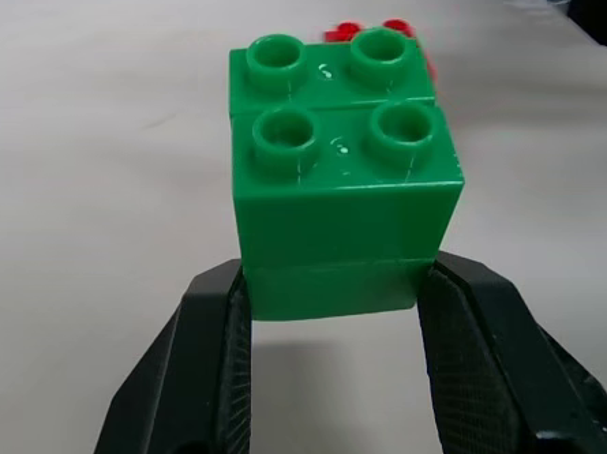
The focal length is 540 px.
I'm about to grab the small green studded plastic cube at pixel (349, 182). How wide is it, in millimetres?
33 millimetres
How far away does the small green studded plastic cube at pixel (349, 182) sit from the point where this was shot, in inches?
3.0 inches
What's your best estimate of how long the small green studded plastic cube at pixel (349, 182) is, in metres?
0.049 metres
